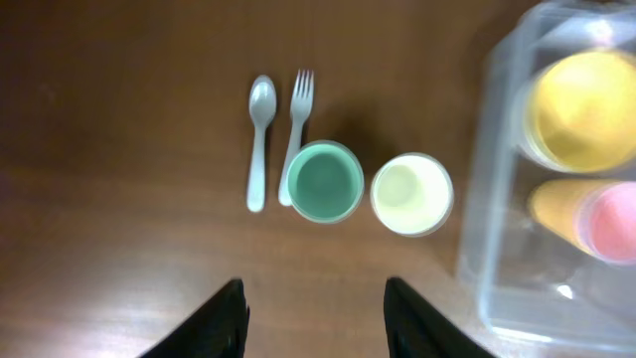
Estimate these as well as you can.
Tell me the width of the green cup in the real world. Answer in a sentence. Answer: It measures about 78 millimeters.
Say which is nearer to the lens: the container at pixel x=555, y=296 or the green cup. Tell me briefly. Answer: Should be the green cup.
